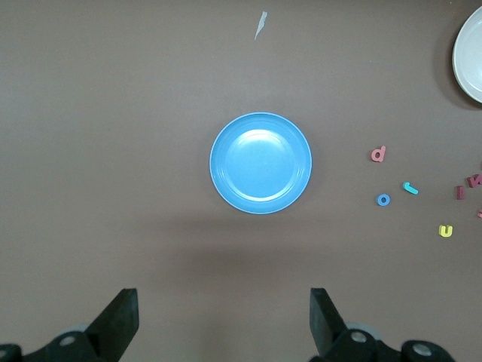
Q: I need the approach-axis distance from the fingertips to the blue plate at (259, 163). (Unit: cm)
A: 42.7 centimetres along the approach axis.
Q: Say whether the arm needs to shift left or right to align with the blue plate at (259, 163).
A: Easy: right.
